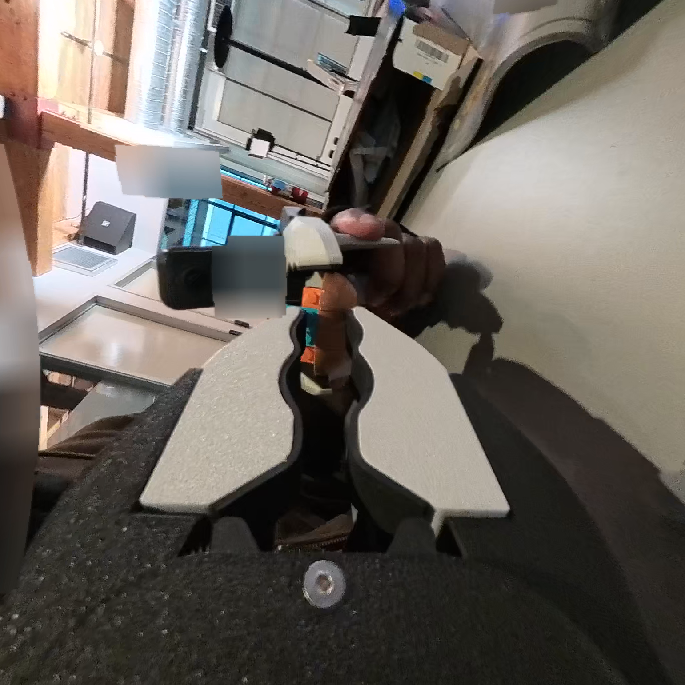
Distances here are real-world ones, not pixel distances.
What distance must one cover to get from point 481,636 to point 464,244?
9.27 inches

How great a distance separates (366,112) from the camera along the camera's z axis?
1.515 feet

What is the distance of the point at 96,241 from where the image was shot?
3.766 meters

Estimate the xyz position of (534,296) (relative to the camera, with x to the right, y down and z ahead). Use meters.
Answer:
(0.088, -0.022, 0.170)

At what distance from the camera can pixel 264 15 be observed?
15.696 feet

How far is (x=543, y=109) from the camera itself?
0.206 m

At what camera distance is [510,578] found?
0.057 m

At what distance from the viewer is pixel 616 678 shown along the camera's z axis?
4.6cm

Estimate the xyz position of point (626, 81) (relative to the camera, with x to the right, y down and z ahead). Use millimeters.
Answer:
(120, -112, 156)

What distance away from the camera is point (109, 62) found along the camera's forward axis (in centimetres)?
374.4

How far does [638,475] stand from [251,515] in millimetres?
111

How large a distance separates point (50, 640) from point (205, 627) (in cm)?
2.1

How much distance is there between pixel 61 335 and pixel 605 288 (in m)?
3.509

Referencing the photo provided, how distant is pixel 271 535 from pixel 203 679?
0.800ft

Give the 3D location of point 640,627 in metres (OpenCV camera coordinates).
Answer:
(0.041, 0.040, 0.054)

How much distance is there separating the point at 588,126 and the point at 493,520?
190 mm

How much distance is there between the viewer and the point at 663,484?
0.104 meters

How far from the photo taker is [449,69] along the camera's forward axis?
350 mm
